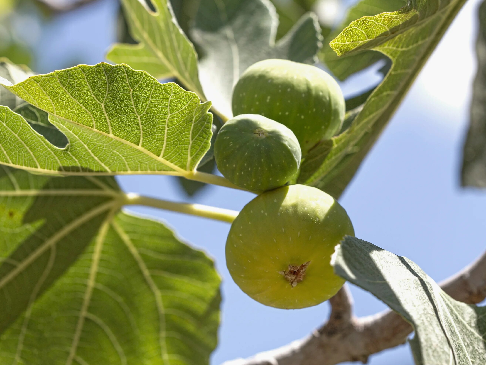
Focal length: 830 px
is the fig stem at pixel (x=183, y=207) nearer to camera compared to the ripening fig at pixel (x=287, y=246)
No

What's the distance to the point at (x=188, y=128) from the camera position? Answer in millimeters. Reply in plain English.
The point at (x=188, y=128) has a depth from the camera of 280 millimeters.

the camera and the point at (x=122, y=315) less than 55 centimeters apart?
Yes

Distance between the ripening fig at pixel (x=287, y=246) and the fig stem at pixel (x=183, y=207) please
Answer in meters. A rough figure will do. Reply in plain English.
A string stretched from the ripening fig at pixel (x=287, y=246) to the fig stem at pixel (x=183, y=207) would measure 0.08 meters.

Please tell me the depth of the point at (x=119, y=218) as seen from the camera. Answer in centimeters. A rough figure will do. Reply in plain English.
The z-distance from the camera to the point at (x=119, y=218) is 36 centimeters.

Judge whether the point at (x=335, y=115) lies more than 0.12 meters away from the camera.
Yes

